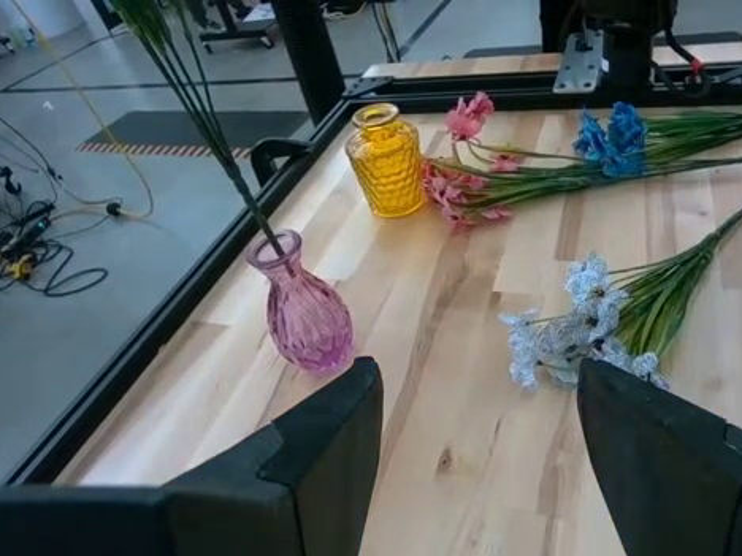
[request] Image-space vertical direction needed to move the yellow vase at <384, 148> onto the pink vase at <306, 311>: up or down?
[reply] down
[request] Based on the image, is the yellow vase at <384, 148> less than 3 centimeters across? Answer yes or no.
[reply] no
